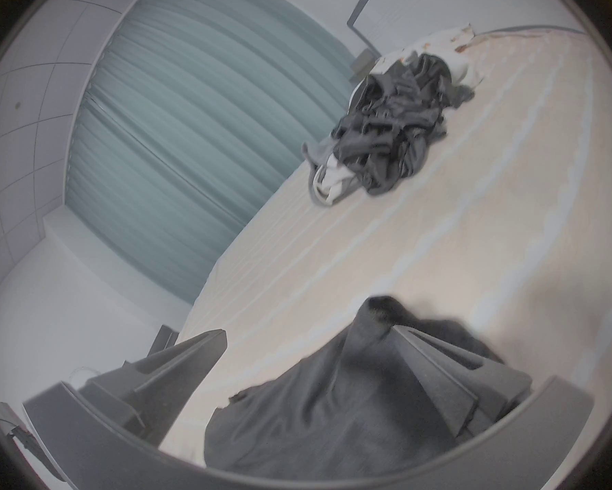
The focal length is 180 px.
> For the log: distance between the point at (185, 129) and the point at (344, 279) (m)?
1.702 meters
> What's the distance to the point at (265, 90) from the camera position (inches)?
41.2 inches
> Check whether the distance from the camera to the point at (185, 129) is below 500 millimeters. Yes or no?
no
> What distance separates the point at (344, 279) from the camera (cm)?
20.2 centimeters
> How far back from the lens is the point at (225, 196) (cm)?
146.6 centimeters
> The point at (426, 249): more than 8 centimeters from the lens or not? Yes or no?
yes
